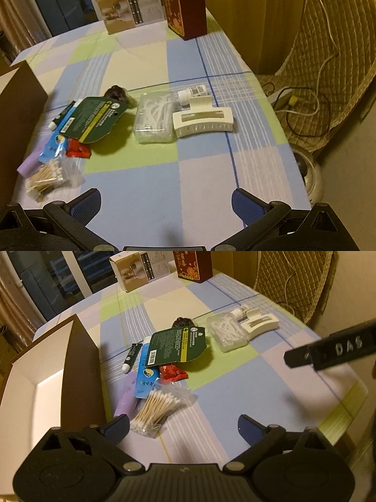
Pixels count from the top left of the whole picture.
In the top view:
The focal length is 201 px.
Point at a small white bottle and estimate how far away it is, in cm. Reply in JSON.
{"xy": [191, 92], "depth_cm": 31.1}
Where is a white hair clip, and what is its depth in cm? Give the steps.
Pixel: (202, 120)
Edges: (172, 118), (231, 111)
Size in the image = √((231 - 172)² + (118 - 111)²) = 59 px
Actual size ≈ 8.7 cm
Distance = focal length × actual size / size in the image = 201 × 8.7 / 59 = 29.6 cm
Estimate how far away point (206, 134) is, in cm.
29.1
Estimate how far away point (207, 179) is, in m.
0.253
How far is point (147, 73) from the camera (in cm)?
39.1
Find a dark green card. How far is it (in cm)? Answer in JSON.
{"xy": [95, 117], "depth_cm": 30.3}
